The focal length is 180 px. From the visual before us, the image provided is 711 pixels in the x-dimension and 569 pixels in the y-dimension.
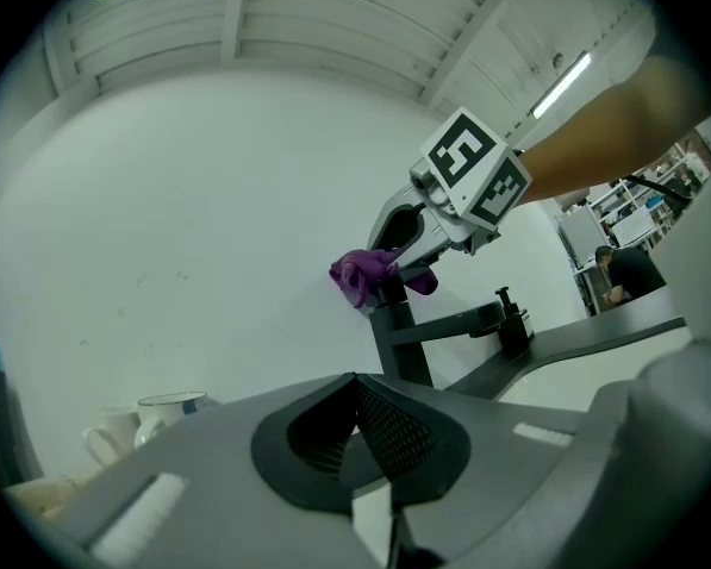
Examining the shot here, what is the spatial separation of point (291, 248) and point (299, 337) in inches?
5.36

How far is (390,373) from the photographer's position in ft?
0.651

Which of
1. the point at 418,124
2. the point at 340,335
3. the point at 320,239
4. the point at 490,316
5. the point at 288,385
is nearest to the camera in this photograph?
the point at 490,316

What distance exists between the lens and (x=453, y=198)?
127mm

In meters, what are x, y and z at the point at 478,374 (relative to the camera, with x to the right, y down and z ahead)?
(0.232, 0.170, 0.279)

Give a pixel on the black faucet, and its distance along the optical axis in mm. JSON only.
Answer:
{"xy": [403, 337], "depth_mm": 184}

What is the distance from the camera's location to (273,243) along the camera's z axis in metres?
0.261

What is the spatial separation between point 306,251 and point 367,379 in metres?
0.224

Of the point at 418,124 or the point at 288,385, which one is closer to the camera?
the point at 288,385

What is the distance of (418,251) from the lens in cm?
18.2

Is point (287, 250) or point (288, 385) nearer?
point (288, 385)

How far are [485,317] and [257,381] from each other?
0.817 ft

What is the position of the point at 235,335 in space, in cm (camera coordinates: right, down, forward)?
(-15.3, 6.4, 19.9)

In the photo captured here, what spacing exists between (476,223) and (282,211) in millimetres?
285

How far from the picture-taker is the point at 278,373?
0.663 feet

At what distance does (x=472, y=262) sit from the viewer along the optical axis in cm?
41.8

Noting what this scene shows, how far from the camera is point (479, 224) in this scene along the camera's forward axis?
13.0 centimetres

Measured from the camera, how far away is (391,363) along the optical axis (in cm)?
19.7
